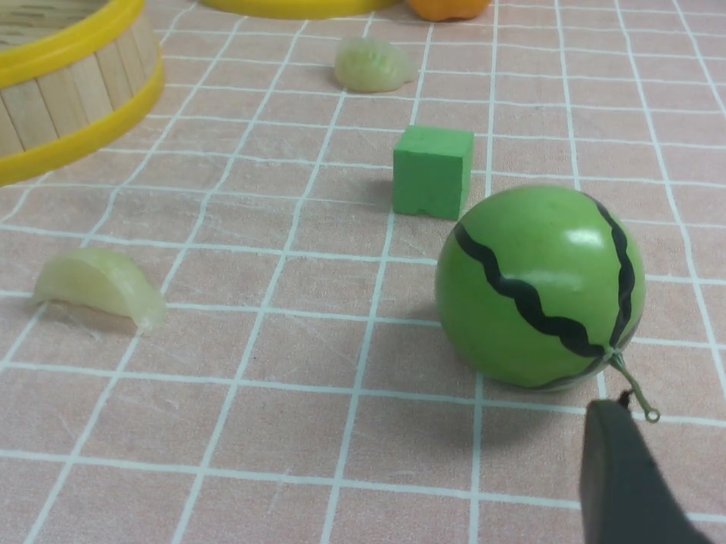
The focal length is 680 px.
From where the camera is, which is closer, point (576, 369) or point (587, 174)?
point (576, 369)

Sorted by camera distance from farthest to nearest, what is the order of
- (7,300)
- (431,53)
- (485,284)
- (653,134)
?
(431,53) > (653,134) > (7,300) > (485,284)

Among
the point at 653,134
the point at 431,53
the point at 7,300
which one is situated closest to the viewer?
the point at 7,300

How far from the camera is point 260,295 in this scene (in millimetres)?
319

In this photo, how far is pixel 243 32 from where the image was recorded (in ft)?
1.760

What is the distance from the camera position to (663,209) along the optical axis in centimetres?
35.4

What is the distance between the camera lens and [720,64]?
1.555ft

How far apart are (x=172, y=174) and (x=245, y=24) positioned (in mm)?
206

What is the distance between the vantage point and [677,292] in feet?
1.009

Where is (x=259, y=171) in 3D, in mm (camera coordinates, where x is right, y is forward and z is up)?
(-59, 397, 57)

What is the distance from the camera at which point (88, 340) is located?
30.5 cm

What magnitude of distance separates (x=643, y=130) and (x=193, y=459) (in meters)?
0.322

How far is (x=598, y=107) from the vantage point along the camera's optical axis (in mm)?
435

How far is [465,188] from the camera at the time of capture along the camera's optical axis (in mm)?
343

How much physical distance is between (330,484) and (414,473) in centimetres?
3.0

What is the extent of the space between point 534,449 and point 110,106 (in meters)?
0.313

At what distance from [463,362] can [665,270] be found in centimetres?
11.6

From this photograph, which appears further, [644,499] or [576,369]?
[576,369]

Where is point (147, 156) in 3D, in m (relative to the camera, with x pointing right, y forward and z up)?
(-0.125, 0.411, 0.067)

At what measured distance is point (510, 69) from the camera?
0.479m

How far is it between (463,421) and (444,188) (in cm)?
12.6

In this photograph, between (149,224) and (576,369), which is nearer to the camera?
(576,369)

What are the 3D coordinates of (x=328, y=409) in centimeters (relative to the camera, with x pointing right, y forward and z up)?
(-1.3, 26.9, -5.4)
